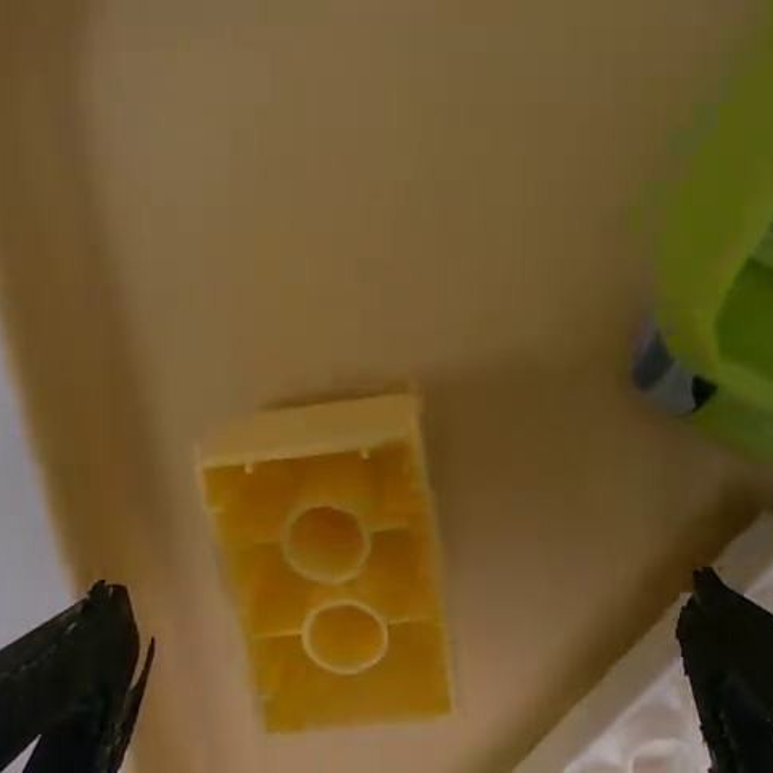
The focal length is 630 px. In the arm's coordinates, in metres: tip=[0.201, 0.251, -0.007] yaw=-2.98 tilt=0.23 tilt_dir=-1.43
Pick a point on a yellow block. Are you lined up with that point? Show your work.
Yellow block: at (327, 556)
Spot straight below the gripper: (400, 598)
Error right in the image ≈ -0.011 m
Error up in the image ≈ 0.007 m
Image right, in the arm's axes = (cos(yaw), sin(yaw)) = (cos(-2.98), sin(-2.98)) = (-0.987, -0.161)
Image up, in the arm's axes = (-sin(yaw), cos(yaw)) = (0.161, -0.987)
Move = error right * image right + error up * image up = -0.011 * (-0.987, -0.161) + 0.007 * (0.161, -0.987) = (0.012, -0.005) m
Goal = tip + move = (0.201, 0.251) + (0.012, -0.005) = (0.213, 0.246) m
Distance to move = sqrt(0.012^2 + (-0.005)^2) = 0.013 m
Lined up (within 0.02 m)? 0.013 < 0.02, so yes
